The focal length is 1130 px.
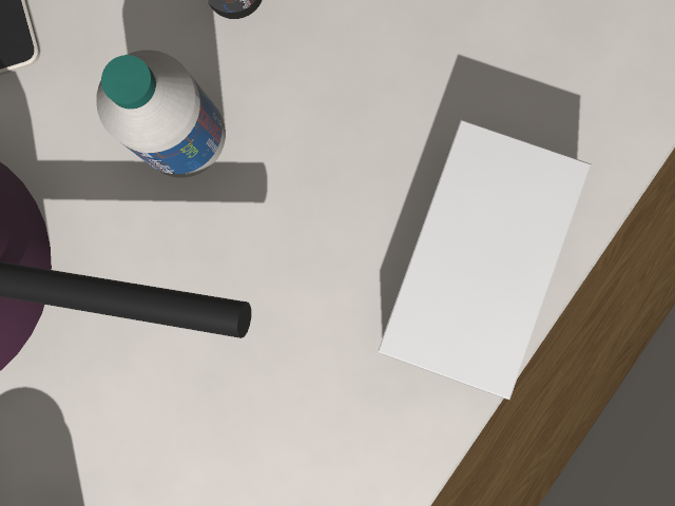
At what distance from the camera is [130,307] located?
0.69m

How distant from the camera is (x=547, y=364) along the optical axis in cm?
156.4

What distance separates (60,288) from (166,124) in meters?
0.12

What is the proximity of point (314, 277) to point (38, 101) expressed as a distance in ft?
0.80

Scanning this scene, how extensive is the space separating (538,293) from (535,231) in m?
0.04

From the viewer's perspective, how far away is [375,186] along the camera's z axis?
81.5cm

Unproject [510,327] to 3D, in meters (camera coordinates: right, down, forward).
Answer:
(0.111, 0.047, 0.717)

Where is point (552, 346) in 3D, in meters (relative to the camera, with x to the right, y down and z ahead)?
(0.299, 0.130, 1.566)

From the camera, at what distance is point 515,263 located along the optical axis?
72.1 cm

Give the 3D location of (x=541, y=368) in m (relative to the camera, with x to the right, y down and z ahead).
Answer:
(0.284, 0.161, 1.564)

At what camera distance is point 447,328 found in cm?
72.0

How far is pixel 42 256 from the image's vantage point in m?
0.81

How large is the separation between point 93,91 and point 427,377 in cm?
32.3

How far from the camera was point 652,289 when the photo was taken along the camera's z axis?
5.129ft

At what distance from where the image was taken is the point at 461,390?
2.606 feet

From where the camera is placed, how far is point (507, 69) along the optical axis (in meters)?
0.82
